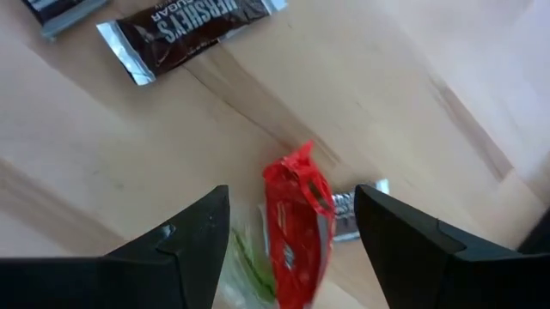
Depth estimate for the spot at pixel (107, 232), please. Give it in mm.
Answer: The depth of the spot at pixel (107, 232) is 132 mm.
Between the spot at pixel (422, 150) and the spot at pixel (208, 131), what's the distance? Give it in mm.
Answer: The spot at pixel (422, 150) and the spot at pixel (208, 131) are 124 mm apart.
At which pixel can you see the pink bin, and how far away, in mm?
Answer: This image doesn't seem to have a pink bin in it.
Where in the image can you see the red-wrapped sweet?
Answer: (296, 232)
